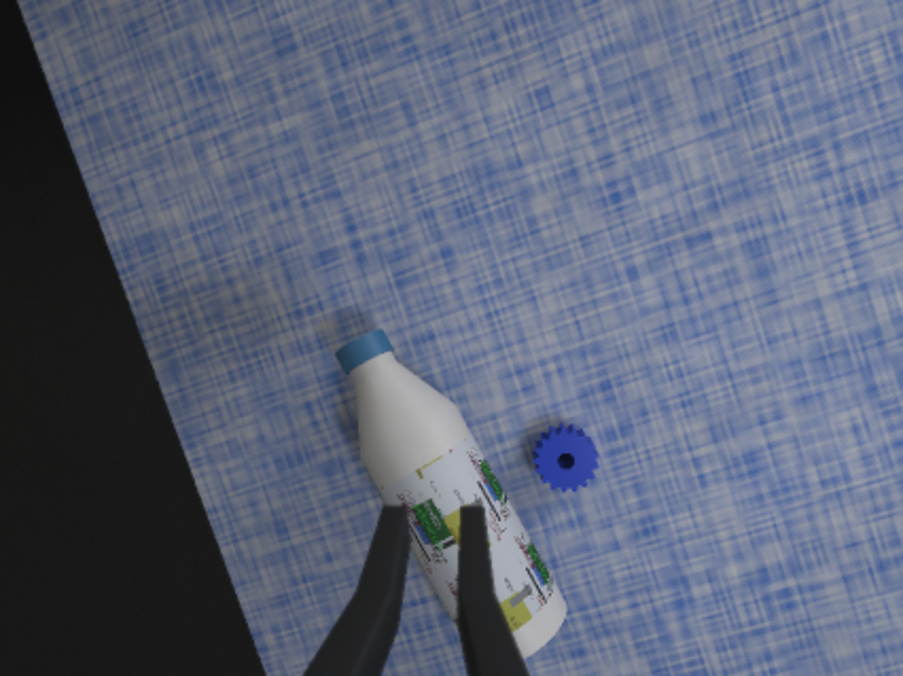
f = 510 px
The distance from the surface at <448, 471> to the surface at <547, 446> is 6.2 centimeters.
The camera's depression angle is 81°.
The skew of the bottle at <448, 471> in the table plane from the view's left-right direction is 61°.
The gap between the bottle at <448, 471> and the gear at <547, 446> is 2.1 centimeters.
